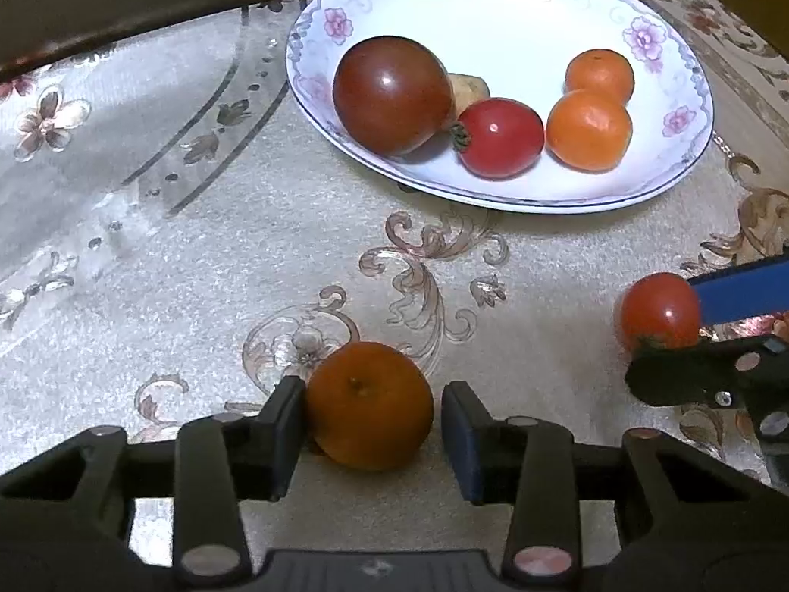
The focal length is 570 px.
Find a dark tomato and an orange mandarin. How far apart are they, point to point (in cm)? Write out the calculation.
Dark tomato: at (392, 94), depth ≈ 17.9 cm
Orange mandarin: at (369, 405), depth ≈ 13.7 cm
Difference across the image ≈ 9.0 cm
Depth difference = 17.9 - 13.7 = 4.2 cm
Straight-line distance = √(difference across the image² + depth difference²) = √(9.0² + 4.2²) = 9.9 cm
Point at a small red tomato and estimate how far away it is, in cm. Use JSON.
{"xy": [659, 310], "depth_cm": 15.8}
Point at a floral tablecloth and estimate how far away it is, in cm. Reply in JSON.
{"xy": [15, 267], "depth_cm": 19.0}
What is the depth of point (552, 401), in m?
0.166
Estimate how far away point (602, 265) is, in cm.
19.4
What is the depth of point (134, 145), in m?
0.227
